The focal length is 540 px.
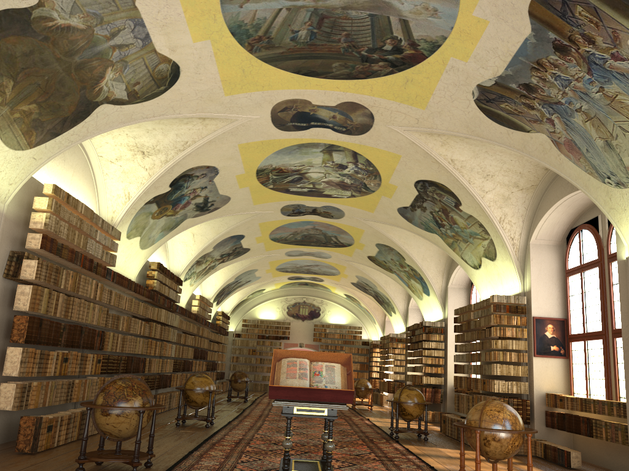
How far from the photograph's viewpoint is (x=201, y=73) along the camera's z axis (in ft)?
34.3

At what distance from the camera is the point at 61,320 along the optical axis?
40.3 feet

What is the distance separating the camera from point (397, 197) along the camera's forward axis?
666 inches

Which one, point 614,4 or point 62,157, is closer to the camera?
point 614,4

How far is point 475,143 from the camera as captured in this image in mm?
12385

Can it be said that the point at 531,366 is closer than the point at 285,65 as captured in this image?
No

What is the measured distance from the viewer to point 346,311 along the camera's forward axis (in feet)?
129

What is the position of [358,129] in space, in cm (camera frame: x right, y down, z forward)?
(107, -284, 1325)

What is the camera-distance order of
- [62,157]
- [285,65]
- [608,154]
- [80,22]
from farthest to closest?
[62,157] → [285,65] → [608,154] → [80,22]

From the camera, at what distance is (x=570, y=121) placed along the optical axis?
30.8ft

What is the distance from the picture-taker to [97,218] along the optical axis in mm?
12301

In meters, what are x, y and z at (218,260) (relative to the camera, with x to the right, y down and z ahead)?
(-4.34, 0.66, 24.60)

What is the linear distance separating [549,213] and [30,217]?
458 inches

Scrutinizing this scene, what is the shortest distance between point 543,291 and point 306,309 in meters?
26.4

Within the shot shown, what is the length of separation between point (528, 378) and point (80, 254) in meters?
11.0

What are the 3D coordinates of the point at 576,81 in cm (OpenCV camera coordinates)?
(413, -260, 859)

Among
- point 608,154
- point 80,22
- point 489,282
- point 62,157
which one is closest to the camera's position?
point 80,22

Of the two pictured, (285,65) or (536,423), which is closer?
(285,65)

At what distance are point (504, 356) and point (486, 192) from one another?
413 cm

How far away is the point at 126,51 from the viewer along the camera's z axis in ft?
29.6

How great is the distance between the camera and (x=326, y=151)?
14.8 m

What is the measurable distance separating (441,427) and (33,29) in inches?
580

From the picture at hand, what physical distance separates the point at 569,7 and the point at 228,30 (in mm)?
5343
